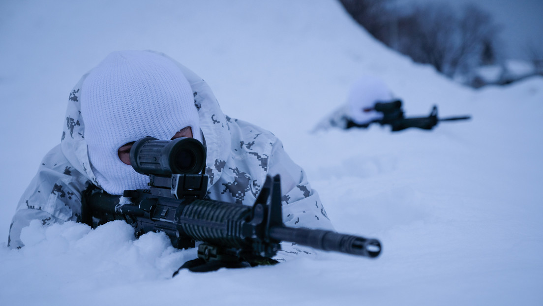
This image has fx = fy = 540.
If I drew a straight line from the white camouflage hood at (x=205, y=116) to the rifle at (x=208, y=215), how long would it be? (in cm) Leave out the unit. 30.1
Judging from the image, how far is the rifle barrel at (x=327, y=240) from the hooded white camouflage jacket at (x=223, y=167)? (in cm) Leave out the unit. 39.5
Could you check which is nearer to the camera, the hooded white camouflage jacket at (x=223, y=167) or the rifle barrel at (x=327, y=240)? rifle barrel
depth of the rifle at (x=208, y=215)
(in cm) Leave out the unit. 71.0
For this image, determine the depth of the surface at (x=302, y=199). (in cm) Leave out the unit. 96.3
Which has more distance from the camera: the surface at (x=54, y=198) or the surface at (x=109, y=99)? surface at (x=54, y=198)
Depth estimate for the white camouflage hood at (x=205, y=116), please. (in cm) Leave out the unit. 97.0
